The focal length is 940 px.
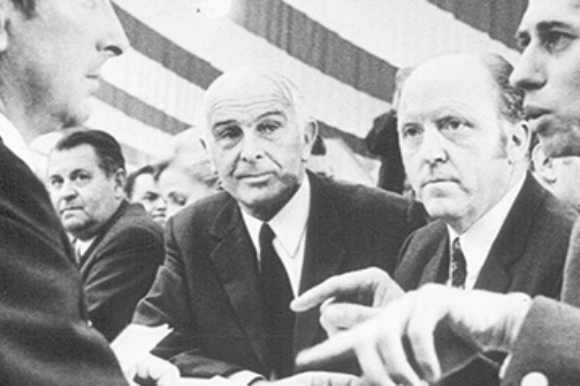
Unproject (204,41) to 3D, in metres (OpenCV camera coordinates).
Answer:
(-0.14, -0.24, 1.52)

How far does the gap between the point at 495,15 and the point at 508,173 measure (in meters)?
0.23

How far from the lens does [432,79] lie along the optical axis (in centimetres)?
141

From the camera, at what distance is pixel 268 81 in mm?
1471

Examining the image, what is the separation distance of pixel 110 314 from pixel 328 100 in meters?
0.51

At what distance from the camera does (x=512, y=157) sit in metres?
1.36

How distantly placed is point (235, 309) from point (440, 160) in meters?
0.40

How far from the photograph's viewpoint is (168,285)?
5.15 ft

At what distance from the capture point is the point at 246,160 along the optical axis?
1.49m

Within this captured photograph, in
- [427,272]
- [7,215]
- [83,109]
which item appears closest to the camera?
[7,215]

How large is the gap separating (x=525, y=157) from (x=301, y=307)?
398mm

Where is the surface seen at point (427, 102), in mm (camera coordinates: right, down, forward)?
(205, -135, 1402)

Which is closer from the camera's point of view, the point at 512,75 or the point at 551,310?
the point at 551,310

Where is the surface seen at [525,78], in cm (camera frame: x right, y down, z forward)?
(32, -15, 126)

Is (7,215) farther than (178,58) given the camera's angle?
No

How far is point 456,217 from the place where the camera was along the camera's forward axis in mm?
1383

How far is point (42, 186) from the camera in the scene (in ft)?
2.91

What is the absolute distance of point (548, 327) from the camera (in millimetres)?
946

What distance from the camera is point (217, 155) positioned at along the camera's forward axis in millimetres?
1491

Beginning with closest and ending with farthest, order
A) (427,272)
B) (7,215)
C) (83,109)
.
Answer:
1. (7,215)
2. (83,109)
3. (427,272)

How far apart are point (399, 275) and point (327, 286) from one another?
180 millimetres

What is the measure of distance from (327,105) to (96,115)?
0.37 metres

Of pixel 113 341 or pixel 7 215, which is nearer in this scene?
pixel 7 215
